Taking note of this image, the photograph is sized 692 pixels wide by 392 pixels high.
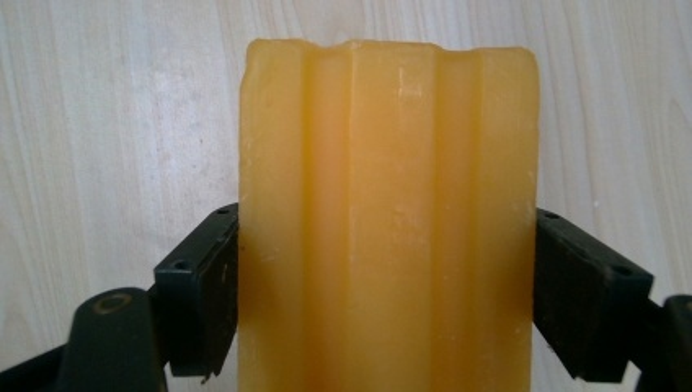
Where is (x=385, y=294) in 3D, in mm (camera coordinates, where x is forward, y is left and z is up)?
(78, -9, -22)

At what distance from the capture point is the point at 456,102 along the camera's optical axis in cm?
7.9

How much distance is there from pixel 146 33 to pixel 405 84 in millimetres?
164

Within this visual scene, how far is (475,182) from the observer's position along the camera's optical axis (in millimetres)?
79

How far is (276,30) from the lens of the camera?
183 millimetres

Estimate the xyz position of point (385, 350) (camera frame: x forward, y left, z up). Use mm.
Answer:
(77, -9, -34)

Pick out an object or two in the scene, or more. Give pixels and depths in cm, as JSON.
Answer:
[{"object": "orange ridged block", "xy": [389, 221], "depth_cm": 7.8}]

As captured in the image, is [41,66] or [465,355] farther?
[41,66]

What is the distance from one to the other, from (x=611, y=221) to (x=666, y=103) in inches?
2.78

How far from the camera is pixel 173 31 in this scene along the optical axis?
0.592 ft

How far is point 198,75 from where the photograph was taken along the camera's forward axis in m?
0.181

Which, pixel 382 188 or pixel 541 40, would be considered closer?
pixel 382 188

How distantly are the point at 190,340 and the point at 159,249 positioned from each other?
12.7cm

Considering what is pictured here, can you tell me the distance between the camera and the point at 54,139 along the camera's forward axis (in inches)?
6.92

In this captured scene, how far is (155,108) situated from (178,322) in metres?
0.147

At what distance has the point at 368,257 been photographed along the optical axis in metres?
0.077

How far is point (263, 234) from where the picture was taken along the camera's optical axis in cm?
7.9

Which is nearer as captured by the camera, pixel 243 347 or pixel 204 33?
pixel 243 347
